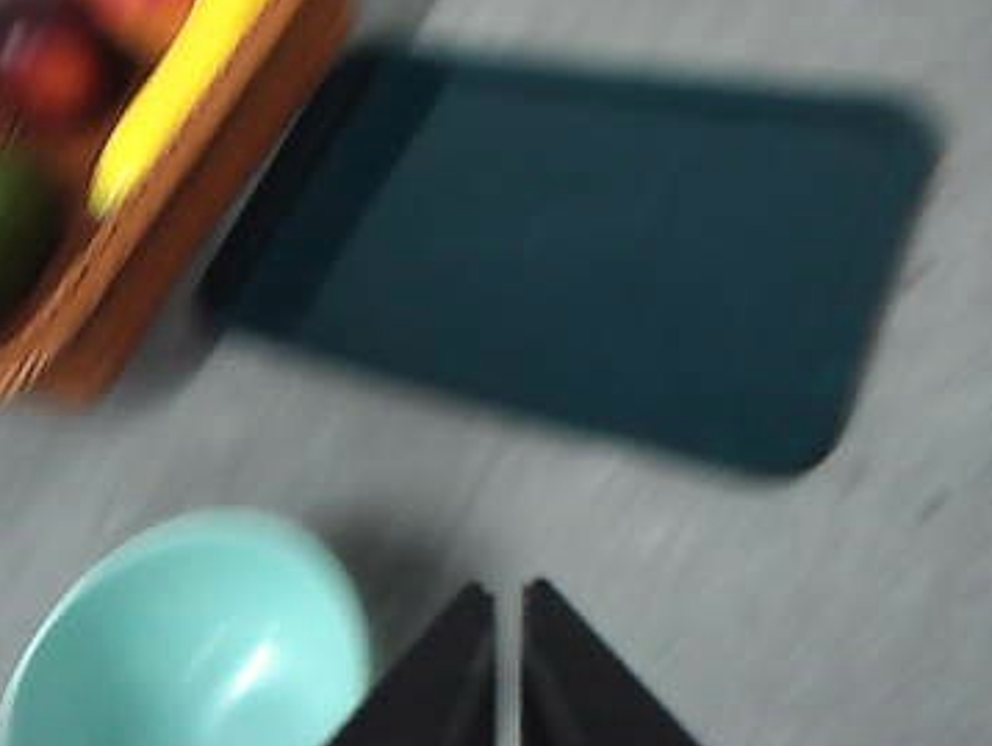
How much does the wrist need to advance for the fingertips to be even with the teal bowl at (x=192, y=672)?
Approximately 24.3 cm.
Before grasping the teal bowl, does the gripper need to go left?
Yes.
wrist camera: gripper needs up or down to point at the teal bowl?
Should be down.
